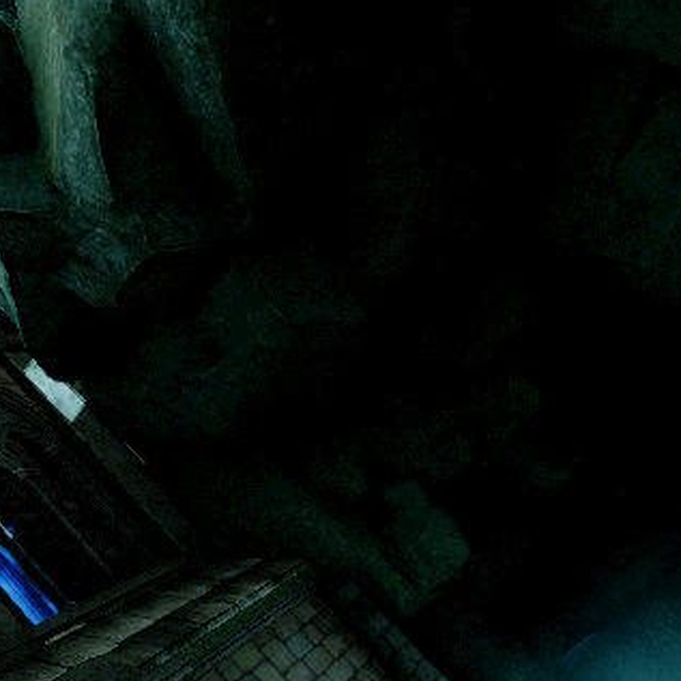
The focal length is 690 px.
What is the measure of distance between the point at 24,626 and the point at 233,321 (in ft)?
13.6

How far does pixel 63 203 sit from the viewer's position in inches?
303

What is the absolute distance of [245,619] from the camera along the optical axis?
342 inches

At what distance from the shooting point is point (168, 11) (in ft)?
20.0

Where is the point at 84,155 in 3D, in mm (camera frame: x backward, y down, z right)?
(-7105, -1637, -2299)

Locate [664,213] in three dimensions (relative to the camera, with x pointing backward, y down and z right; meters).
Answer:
(-8.39, -1.55, 4.10)

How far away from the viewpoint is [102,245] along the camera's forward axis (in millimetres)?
7671

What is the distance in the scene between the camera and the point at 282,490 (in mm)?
10453

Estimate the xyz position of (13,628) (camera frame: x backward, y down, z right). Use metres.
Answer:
(-7.87, 3.26, -3.56)

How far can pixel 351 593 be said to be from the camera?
10.1 metres

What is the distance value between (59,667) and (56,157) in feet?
17.1

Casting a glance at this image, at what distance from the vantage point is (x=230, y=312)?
810cm

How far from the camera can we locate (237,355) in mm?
8419

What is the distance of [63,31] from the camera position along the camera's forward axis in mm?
6649
